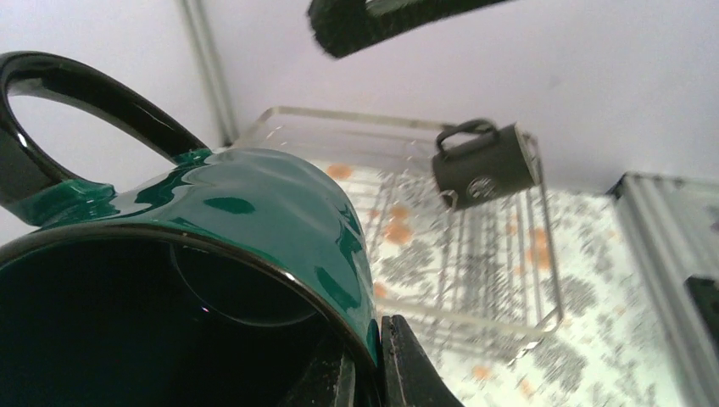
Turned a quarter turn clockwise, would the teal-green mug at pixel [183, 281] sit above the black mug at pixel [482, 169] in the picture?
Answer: yes
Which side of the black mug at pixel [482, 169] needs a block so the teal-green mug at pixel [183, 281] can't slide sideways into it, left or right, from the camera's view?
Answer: left
